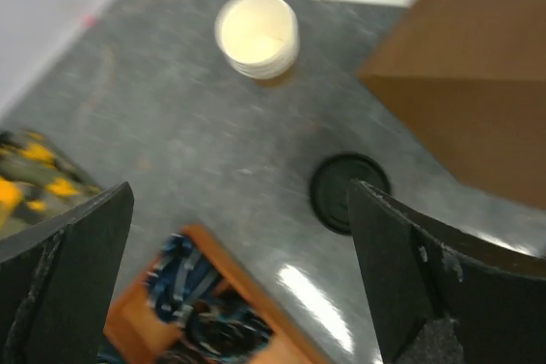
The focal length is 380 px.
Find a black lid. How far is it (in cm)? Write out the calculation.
Position in the image: (330, 181)
Opposite edges: (318, 216), (372, 160)
Size in pixels = sqrt((372 - 318)^2 + (216 - 160)^2) = 78 px
Actual size: about 8.2 cm
Depth = focal length * actual size / size in pixels = 380 * 8.2 / 78 = 39.9 cm
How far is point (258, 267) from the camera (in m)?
0.505
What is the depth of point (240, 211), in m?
0.525
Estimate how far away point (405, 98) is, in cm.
35.4
